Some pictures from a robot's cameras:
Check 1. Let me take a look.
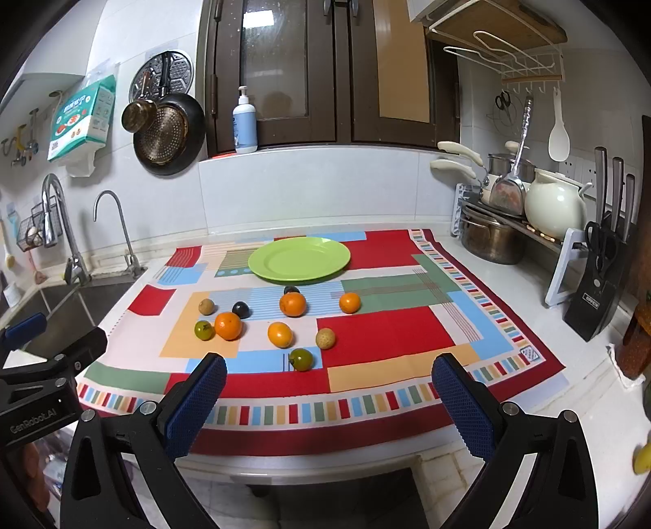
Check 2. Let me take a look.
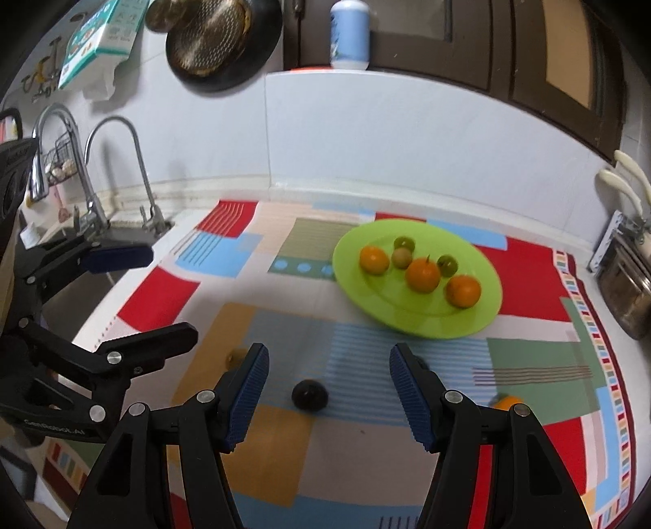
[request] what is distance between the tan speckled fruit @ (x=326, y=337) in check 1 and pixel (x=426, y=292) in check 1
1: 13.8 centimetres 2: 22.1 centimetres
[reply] 2: 22.1 centimetres
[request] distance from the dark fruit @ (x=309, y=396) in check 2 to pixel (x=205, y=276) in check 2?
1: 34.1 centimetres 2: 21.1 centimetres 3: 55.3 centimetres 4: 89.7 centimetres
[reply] 2: 21.1 centimetres
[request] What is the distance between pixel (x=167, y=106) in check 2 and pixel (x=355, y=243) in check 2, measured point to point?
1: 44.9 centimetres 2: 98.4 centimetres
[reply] 1: 44.9 centimetres
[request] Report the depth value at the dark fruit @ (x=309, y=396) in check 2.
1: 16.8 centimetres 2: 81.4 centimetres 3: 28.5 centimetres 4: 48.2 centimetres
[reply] 1: 16.8 centimetres
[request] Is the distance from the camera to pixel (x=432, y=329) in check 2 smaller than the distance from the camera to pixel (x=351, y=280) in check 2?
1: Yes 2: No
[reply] 1: Yes
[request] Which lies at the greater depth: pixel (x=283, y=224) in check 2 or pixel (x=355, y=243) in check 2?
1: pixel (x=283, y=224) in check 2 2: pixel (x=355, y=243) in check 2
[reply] 1: pixel (x=283, y=224) in check 2
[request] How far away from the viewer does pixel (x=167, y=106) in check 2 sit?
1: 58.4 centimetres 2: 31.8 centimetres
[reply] 2: 31.8 centimetres
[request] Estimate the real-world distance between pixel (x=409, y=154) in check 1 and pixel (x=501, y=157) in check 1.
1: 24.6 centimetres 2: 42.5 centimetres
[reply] 1: 24.6 centimetres
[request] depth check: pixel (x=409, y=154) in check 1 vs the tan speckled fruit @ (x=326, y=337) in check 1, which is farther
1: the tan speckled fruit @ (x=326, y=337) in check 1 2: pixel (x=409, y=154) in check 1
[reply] 2: pixel (x=409, y=154) in check 1
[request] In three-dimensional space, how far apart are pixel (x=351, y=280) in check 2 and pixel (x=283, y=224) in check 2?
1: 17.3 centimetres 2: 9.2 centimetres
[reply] 1: 17.3 centimetres
